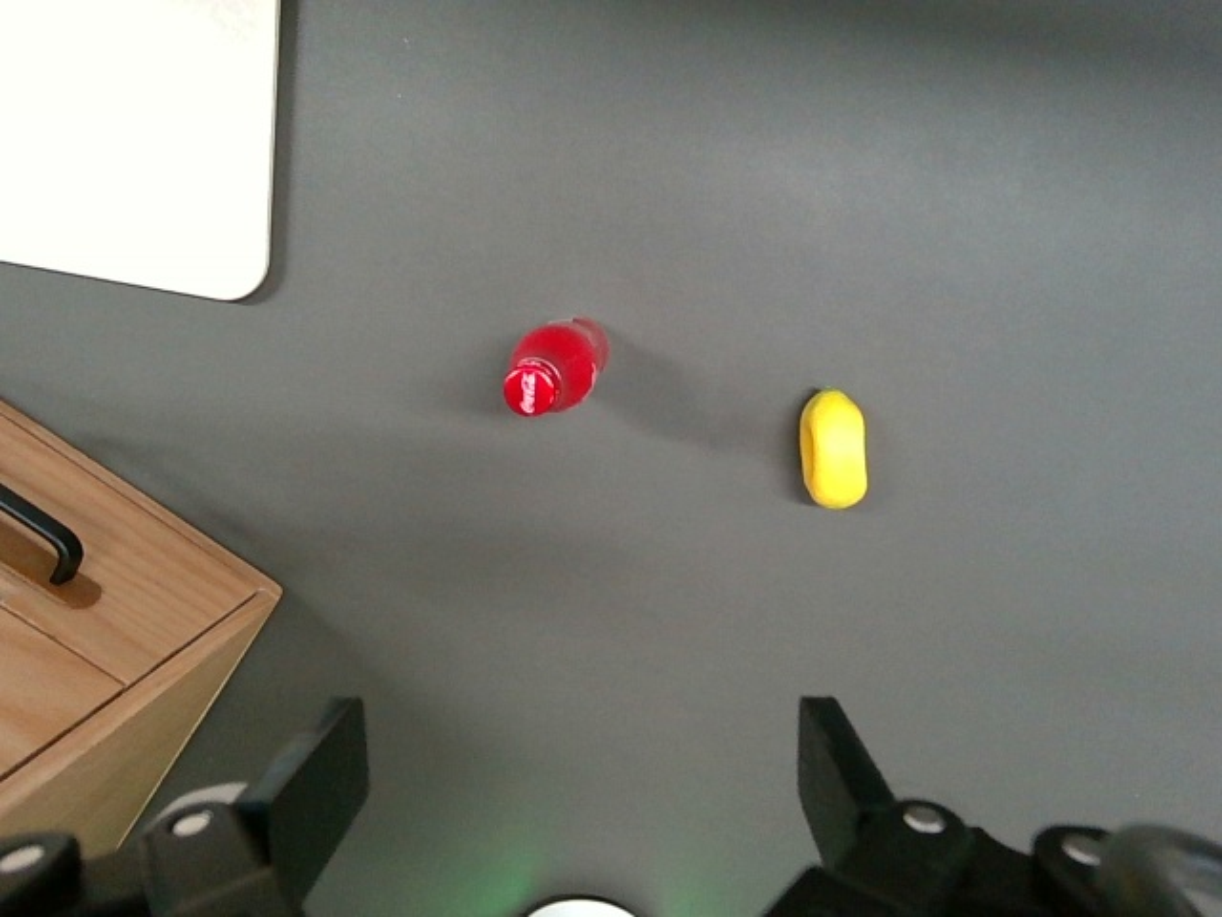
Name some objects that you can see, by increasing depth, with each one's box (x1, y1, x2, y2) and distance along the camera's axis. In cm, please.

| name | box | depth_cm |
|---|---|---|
| red bottle | [504, 317, 609, 416] | 38.4 |
| wooden drawer cabinet | [0, 403, 281, 854] | 44.0 |
| yellow toy | [800, 390, 867, 510] | 50.8 |
| white board | [0, 0, 279, 300] | 52.0 |

